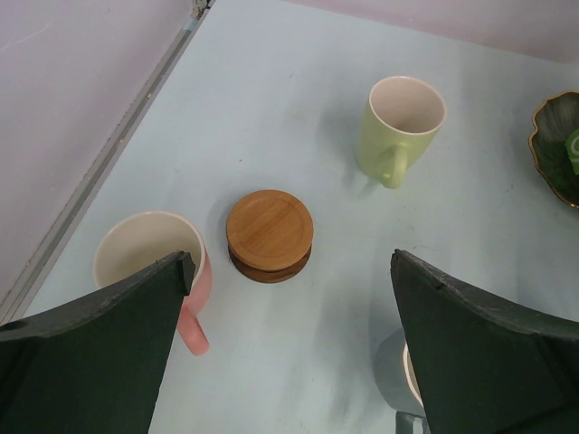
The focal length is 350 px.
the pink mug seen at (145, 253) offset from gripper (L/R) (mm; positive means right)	-128
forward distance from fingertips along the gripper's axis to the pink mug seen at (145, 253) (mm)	94
